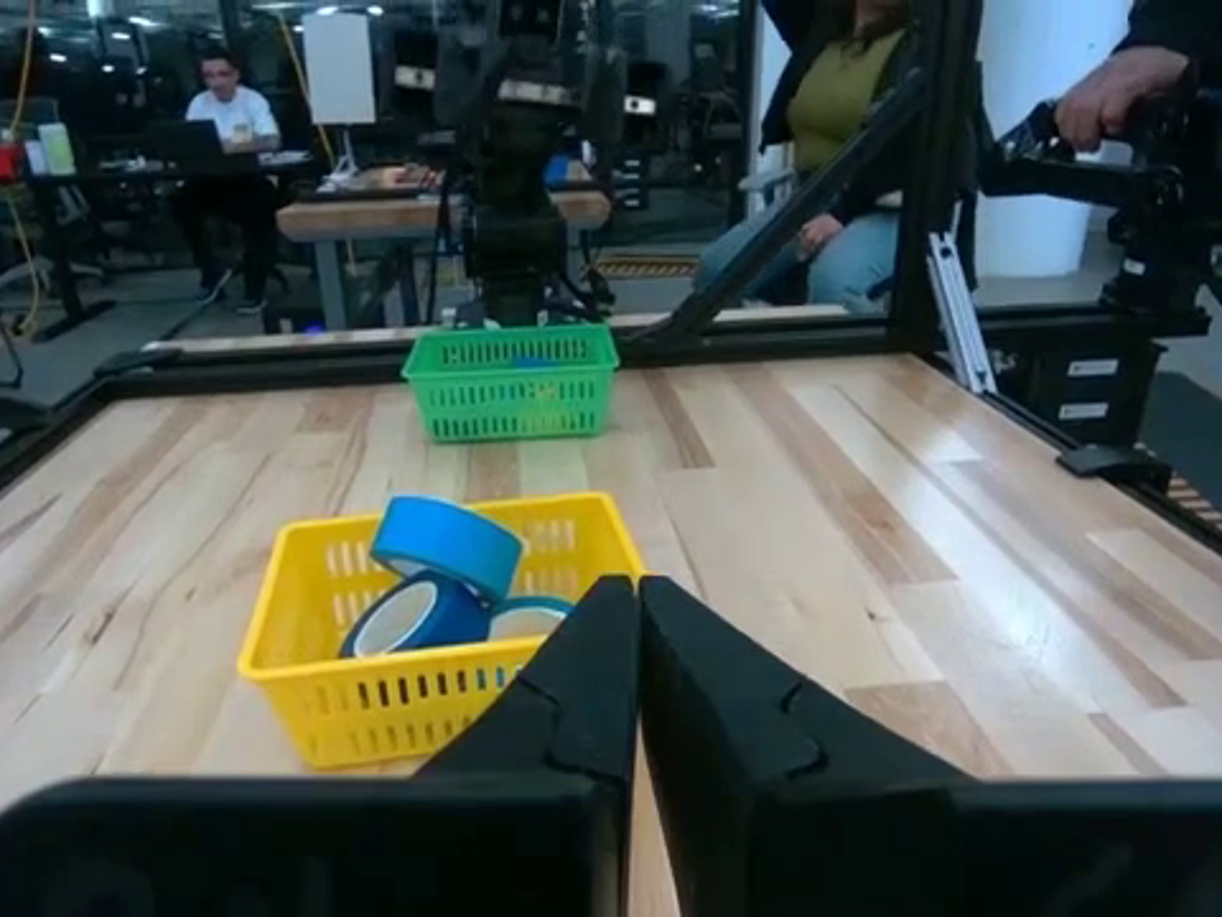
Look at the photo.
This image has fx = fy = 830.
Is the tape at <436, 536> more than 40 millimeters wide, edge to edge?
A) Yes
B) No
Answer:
B) No
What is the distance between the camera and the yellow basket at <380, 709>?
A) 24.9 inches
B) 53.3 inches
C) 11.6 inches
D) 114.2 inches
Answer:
C) 11.6 inches
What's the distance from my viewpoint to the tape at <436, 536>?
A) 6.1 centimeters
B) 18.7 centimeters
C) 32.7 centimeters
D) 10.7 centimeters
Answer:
C) 32.7 centimeters
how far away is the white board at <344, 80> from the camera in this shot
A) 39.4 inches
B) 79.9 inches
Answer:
B) 79.9 inches
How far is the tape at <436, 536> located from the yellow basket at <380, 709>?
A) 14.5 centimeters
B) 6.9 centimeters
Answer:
B) 6.9 centimeters
